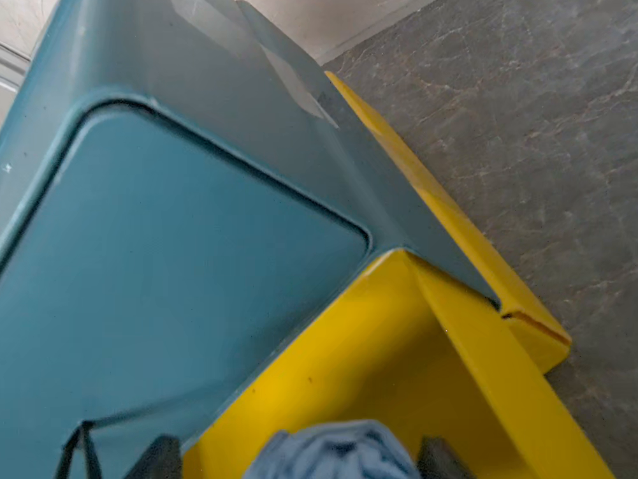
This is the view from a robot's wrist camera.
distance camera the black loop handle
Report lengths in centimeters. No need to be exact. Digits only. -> 12
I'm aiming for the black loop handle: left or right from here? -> left
